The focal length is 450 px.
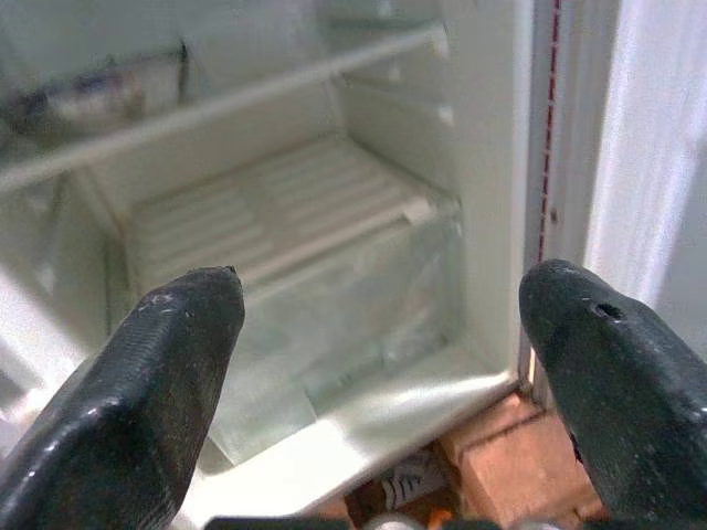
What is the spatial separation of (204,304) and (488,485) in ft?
1.837

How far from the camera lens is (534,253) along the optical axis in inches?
17.43

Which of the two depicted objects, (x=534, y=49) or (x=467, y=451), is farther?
(x=467, y=451)

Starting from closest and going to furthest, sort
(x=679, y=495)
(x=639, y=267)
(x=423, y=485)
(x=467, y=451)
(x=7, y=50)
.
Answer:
(x=679, y=495) → (x=639, y=267) → (x=7, y=50) → (x=467, y=451) → (x=423, y=485)

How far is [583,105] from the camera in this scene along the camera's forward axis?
0.324 metres

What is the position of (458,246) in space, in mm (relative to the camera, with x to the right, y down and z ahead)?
(124, -23, 538)

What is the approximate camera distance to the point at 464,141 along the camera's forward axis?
0.444 metres

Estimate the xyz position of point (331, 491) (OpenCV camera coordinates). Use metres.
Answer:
(-0.028, 0.268, 0.529)

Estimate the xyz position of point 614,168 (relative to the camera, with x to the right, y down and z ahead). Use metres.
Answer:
(0.182, -0.069, 0.312)

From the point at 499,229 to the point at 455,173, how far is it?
0.076 meters

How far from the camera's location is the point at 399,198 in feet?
1.647

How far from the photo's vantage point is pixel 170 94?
354 millimetres

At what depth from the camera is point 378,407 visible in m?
0.591

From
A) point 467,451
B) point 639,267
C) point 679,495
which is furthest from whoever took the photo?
point 467,451

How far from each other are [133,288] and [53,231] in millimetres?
99

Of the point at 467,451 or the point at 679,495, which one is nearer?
the point at 679,495

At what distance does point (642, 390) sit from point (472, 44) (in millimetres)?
381

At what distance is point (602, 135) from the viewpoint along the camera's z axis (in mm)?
316

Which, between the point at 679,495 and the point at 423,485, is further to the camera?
the point at 423,485

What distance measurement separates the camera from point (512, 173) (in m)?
0.411

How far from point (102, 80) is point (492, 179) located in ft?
1.126

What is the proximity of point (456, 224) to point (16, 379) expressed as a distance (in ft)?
1.391

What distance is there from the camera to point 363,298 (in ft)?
1.716
